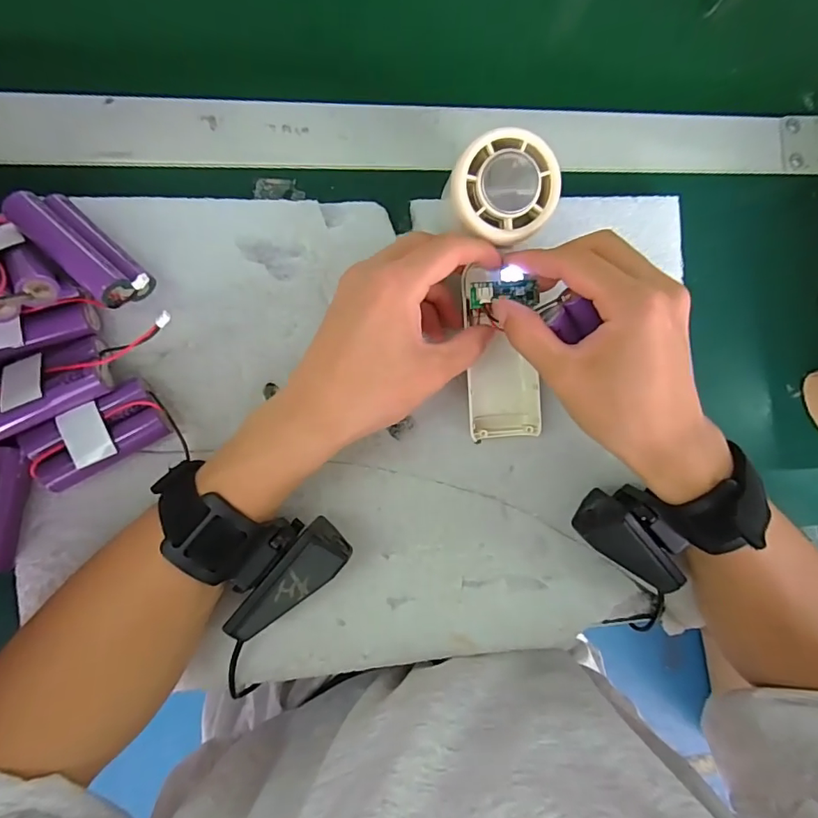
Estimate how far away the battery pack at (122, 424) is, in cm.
26.4
